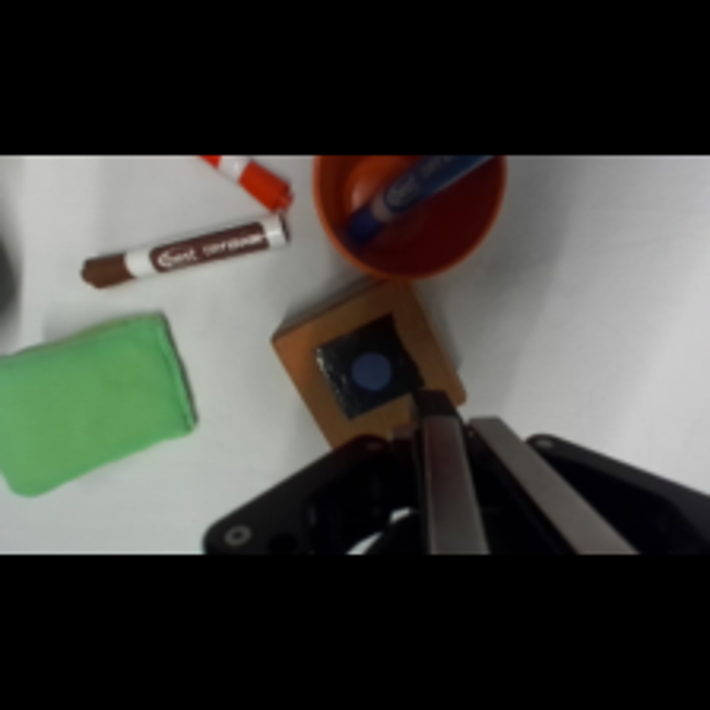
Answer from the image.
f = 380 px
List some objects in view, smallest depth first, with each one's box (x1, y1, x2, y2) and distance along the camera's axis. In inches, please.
- blue marker: [349, 155, 494, 244], 6.6 in
- orange bowl: [314, 155, 507, 279], 8.5 in
- red marker: [200, 155, 292, 212], 8.6 in
- wooden block: [273, 282, 466, 447], 8.7 in
- brown marker: [82, 216, 288, 288], 8.9 in
- green cloth: [0, 317, 197, 498], 9.2 in

